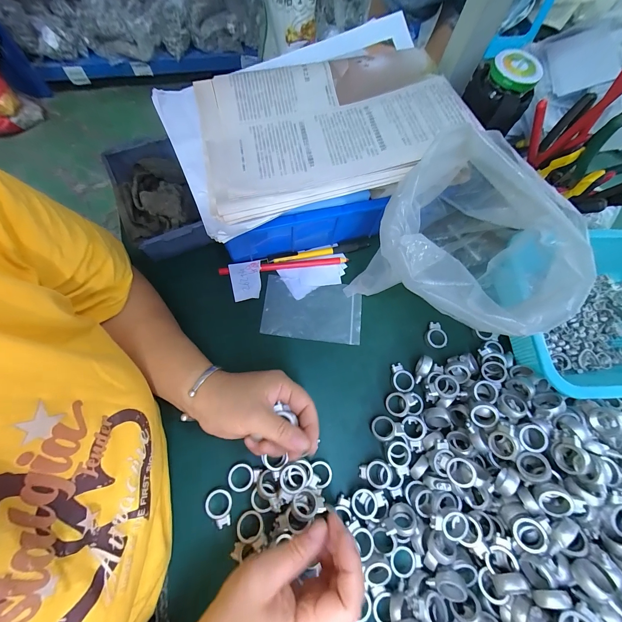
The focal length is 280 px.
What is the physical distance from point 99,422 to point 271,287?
0.222 meters

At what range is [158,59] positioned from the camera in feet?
6.015

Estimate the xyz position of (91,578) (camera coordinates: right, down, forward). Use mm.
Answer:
(-138, 167, 176)

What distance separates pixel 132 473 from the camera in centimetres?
21.2

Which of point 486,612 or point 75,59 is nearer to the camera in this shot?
point 486,612

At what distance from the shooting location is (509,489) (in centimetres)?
26.2

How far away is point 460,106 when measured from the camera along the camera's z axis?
0.933 feet

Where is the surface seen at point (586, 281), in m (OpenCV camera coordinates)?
(0.203, -0.022, 0.207)

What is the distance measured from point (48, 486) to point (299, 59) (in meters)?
0.470

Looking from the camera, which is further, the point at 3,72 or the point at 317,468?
the point at 3,72

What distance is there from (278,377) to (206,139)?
0.936 ft

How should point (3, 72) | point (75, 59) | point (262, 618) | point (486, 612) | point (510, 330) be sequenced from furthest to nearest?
point (75, 59) → point (3, 72) → point (486, 612) → point (510, 330) → point (262, 618)

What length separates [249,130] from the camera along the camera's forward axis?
31.5 centimetres

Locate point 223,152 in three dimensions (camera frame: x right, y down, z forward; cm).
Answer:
(-9.8, -17.6, 31.3)

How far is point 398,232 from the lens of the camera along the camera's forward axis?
0.728ft

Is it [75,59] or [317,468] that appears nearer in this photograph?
[317,468]

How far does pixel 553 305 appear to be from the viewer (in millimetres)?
221

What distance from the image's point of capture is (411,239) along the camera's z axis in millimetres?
223

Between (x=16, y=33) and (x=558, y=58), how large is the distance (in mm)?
2498

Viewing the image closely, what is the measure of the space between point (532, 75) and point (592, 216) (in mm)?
259

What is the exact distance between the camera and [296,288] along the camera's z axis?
1.197ft

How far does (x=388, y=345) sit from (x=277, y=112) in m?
0.303

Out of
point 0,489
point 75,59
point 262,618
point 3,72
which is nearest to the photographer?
point 0,489
